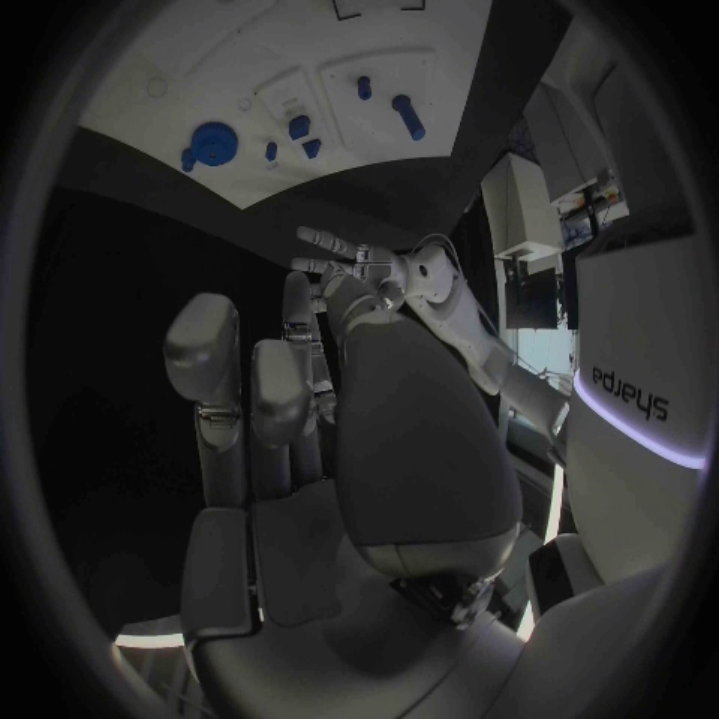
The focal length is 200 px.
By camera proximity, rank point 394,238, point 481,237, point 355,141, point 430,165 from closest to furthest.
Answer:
point 355,141
point 430,165
point 394,238
point 481,237

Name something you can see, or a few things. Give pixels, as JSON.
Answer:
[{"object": "board", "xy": [226, 90]}]

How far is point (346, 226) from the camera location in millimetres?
478

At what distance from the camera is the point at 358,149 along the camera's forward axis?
0.755 feet

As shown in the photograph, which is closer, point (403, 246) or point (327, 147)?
point (327, 147)

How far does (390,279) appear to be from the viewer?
1.137ft

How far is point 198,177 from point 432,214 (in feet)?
1.622

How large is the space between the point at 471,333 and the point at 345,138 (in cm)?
40.9

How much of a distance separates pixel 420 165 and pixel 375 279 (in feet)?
0.593

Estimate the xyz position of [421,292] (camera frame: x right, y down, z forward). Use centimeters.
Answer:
(12.9, -10.3, 37.3)

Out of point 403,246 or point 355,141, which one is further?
point 403,246

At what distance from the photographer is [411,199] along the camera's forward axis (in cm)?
37.5

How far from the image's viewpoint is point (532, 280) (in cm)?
116.2

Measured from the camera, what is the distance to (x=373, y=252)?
0.332m

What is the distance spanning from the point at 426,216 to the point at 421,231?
0.295ft

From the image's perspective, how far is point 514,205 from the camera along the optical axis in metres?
1.001

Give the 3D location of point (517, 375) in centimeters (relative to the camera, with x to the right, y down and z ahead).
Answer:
(40.7, 3.4, 40.9)

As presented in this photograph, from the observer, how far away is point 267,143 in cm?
19.3
